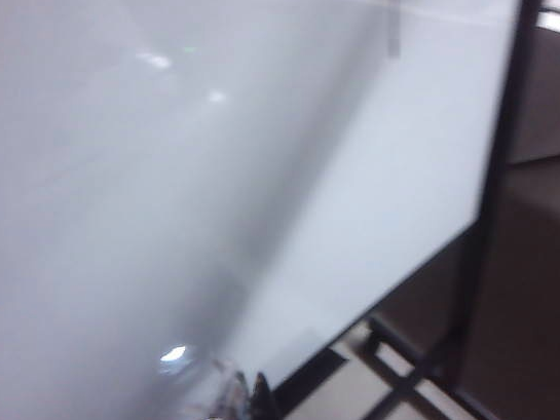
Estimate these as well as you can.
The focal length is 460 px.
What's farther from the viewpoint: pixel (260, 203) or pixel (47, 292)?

Pixel (260, 203)

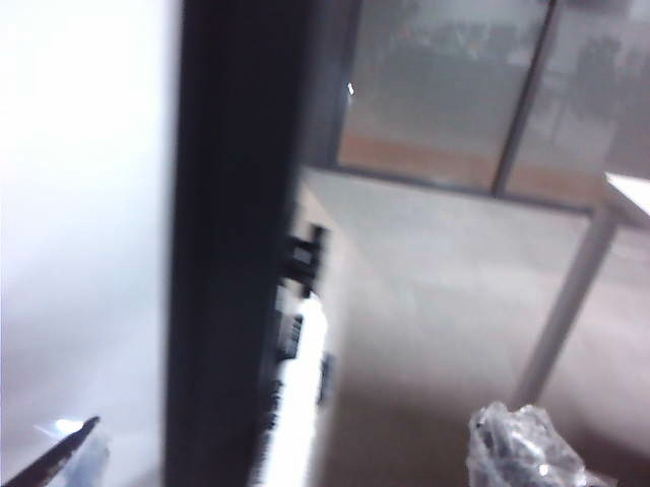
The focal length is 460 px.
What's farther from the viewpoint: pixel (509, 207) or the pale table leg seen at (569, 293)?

Pixel (509, 207)

